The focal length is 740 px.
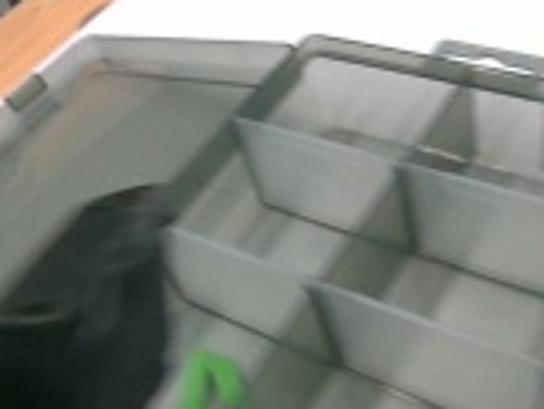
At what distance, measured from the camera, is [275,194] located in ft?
0.873

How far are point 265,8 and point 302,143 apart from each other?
0.162m

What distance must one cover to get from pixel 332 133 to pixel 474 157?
0.059 metres

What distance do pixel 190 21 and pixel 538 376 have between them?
278mm

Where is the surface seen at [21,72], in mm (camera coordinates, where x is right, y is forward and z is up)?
(-138, 430, 72)

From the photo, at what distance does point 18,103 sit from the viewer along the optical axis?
1.157 ft

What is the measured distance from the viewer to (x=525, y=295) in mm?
222

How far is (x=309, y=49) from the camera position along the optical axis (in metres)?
0.273

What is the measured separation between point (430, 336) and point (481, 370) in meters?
0.015

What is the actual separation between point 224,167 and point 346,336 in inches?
3.15

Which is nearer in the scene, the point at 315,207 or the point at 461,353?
the point at 461,353

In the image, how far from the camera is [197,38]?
14.61 inches

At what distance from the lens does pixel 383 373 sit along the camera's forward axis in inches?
8.11

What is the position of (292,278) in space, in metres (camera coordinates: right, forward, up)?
(0.006, 0.196, -0.020)

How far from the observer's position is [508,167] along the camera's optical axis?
0.257 m

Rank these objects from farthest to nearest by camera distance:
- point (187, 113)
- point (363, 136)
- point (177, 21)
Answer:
point (177, 21)
point (187, 113)
point (363, 136)

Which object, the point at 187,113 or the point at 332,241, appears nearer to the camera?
the point at 332,241

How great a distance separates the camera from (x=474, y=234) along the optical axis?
219mm

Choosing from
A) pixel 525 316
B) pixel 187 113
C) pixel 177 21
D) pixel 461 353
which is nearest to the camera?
pixel 461 353

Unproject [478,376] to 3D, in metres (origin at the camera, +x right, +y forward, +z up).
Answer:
(0.052, 0.177, -0.043)

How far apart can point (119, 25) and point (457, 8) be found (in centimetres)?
17.4

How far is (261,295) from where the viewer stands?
0.214 m

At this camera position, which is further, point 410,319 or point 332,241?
point 332,241
